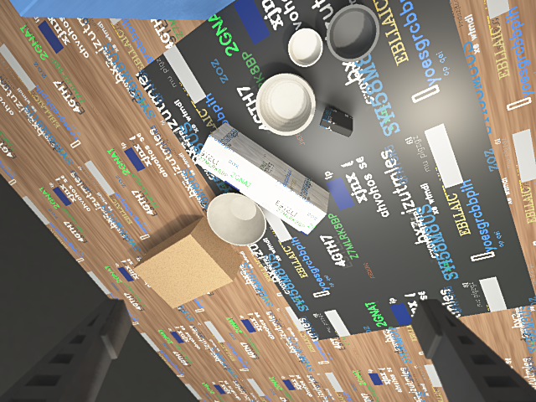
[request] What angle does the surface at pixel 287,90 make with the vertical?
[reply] 90 degrees
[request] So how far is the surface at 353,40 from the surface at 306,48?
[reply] 49 mm
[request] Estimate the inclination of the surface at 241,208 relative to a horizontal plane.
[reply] 0 degrees
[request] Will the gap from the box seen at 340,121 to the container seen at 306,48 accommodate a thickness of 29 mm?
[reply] Yes
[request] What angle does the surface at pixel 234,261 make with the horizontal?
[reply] 90 degrees
